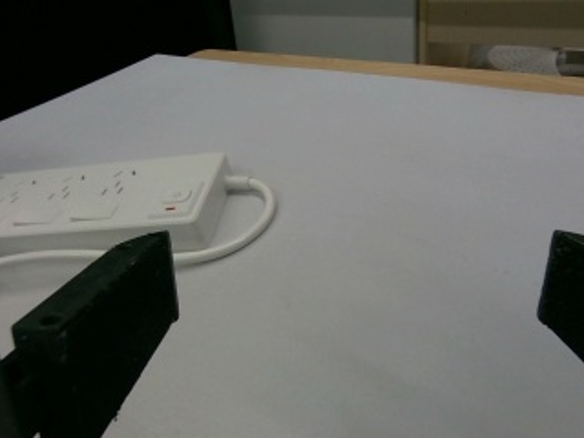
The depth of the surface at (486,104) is 349 mm.
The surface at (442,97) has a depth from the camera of 374 mm.
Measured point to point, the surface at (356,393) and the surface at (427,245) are 99 mm apart.
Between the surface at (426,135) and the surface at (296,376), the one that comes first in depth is the surface at (296,376).
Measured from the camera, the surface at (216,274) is 241 mm away.
